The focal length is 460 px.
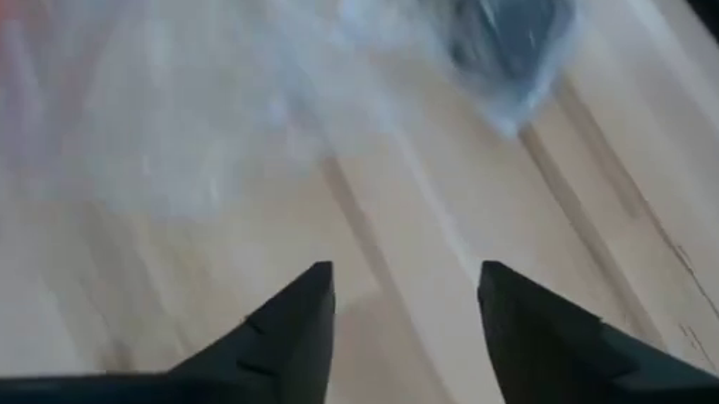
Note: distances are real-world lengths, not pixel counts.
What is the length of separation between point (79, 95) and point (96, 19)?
4.5cm

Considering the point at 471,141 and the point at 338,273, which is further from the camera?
the point at 471,141

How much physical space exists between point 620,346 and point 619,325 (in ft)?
0.699

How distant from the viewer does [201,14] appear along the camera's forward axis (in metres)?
0.254

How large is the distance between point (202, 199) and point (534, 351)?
0.599ft

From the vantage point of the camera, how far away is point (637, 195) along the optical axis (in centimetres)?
27.3

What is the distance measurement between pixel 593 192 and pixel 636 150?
48 mm

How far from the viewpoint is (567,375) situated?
0.069 m

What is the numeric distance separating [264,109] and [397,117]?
73 millimetres

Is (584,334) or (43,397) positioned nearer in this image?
(43,397)

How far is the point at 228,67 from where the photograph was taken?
248mm

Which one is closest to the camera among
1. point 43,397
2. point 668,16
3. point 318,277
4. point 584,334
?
point 43,397

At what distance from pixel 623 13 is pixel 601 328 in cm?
32.7

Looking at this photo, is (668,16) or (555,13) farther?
(668,16)

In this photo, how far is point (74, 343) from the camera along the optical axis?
0.645ft

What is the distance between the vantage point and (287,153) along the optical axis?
240mm

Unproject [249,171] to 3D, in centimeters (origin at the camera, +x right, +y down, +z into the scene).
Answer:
(-5.5, -1.5, 23.3)

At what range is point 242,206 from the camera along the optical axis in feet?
0.744

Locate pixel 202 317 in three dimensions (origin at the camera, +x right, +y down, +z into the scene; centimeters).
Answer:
(-7.1, 5.2, 20.9)

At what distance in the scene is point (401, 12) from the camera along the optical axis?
0.896 ft

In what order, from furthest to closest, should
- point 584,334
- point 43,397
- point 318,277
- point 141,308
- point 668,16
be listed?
point 668,16, point 141,308, point 318,277, point 584,334, point 43,397

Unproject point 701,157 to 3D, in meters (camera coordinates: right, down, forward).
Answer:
(0.226, -0.029, 0.292)

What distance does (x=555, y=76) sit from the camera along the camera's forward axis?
0.288 metres
